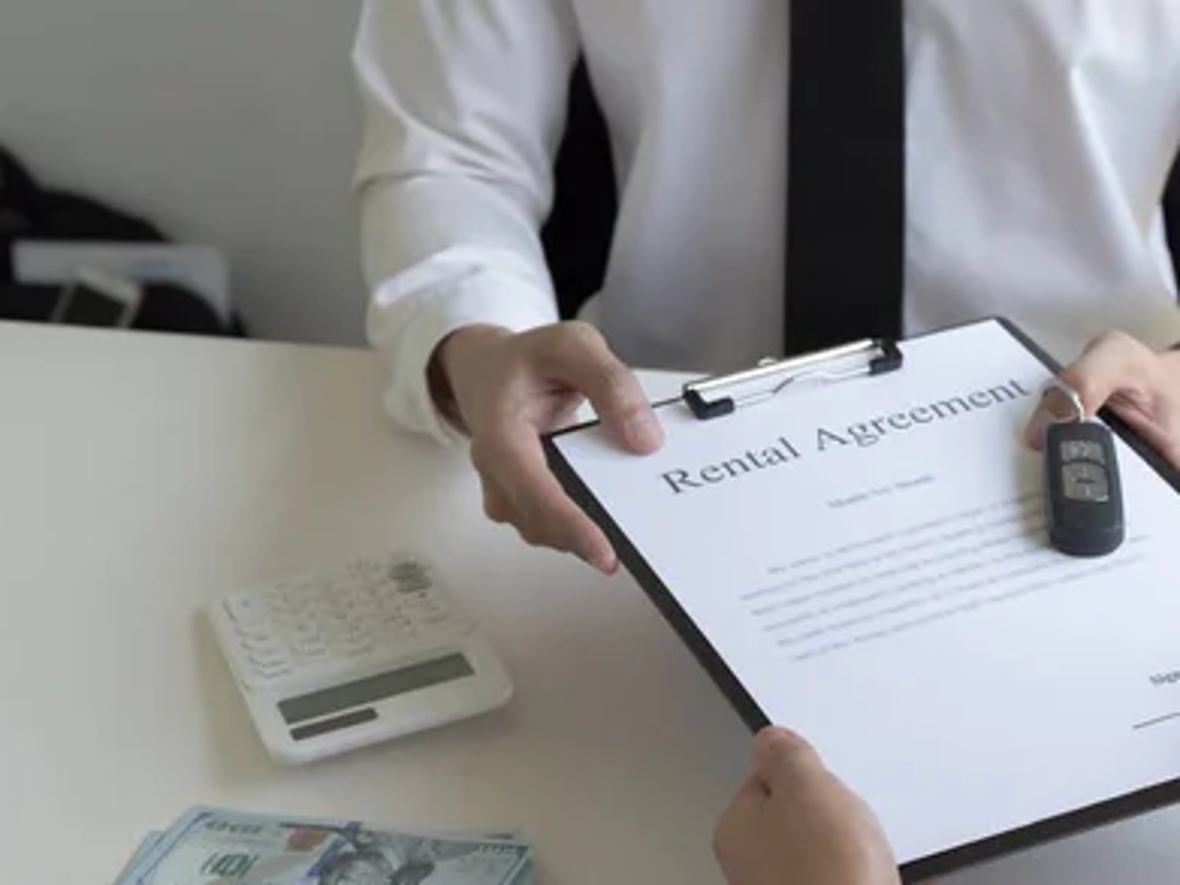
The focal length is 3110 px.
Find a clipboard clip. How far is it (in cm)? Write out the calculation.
Pixel: (789, 376)
Opposite edges: (683, 400), (900, 348)
Apparent size = √((900 - 683)² + (400 - 348)²) = 223 px
Actual size ≈ 9.6 cm
Distance = focal length × actual size / apparent size = 3110 × 9.6 / 223 = 133.9 cm
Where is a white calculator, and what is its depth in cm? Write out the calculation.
Pixel: (357, 656)
Opposite edges: (224, 656), (499, 659)
Apparent size = √((499 - 224)² + (659 - 656)²) = 275 px
Actual size ≈ 11.5 cm
Distance = focal length × actual size / apparent size = 3110 × 11.5 / 275 = 130.1 cm
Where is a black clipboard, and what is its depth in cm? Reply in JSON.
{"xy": [1033, 832], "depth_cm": 110.8}
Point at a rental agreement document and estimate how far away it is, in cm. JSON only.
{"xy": [955, 605], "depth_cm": 120.4}
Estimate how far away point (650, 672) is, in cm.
130.8
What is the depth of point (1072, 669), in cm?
117.0
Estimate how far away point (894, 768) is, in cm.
113.1
